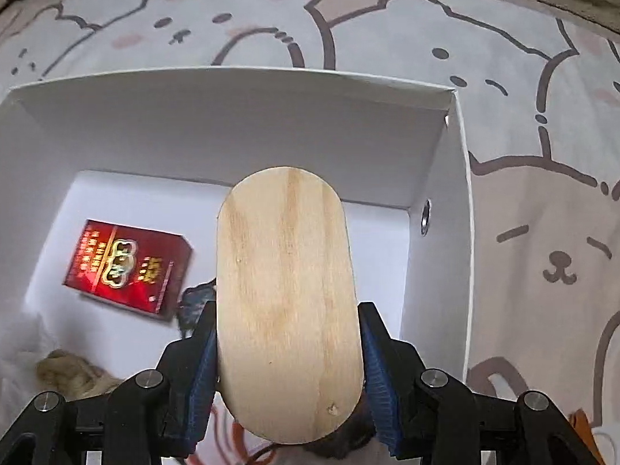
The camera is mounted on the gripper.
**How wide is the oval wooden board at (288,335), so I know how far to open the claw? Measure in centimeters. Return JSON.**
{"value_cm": 4.1}

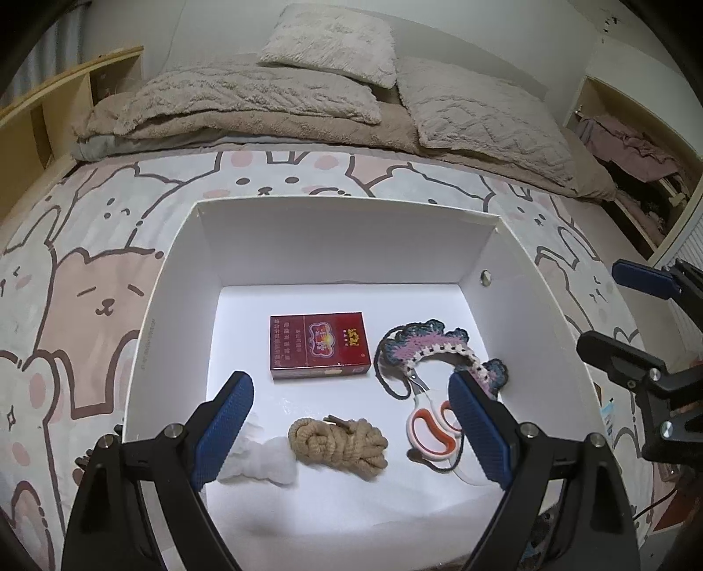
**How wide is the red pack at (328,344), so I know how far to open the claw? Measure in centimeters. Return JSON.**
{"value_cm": 5.7}

